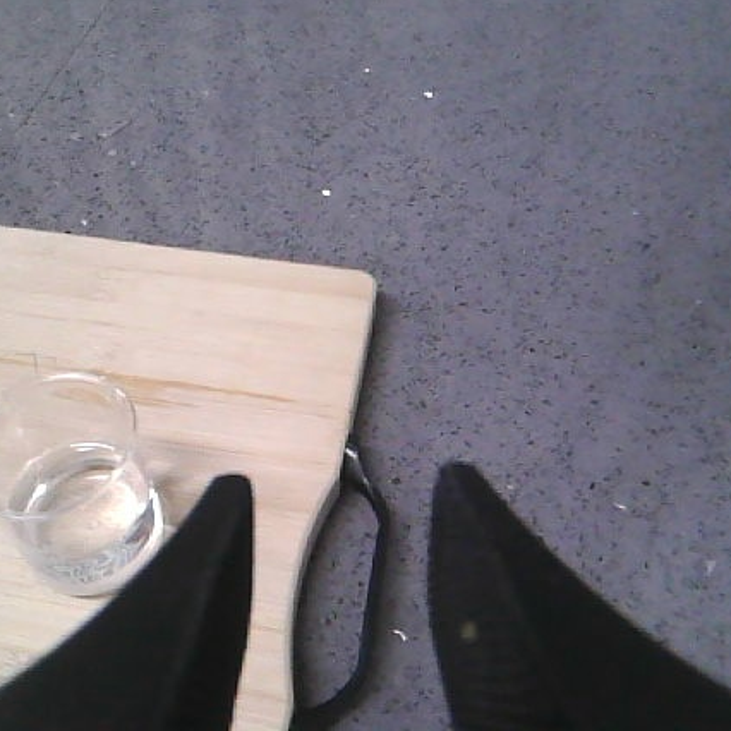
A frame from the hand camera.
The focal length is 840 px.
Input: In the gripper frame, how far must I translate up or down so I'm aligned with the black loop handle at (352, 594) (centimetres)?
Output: down 12.4 centimetres
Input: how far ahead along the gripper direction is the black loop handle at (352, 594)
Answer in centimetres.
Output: 13.6 centimetres
